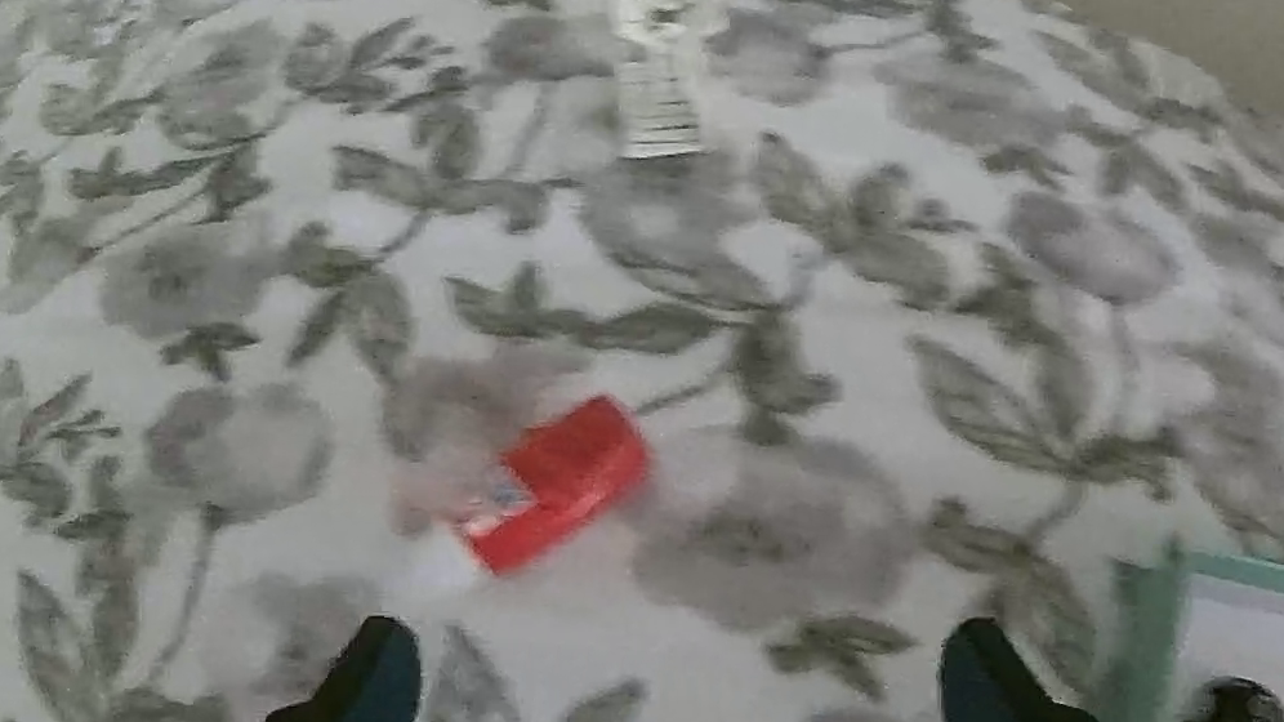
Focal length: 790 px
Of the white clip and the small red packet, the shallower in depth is the small red packet.
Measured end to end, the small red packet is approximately 5 centimeters.
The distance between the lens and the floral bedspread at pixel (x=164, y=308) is 23 centimeters.
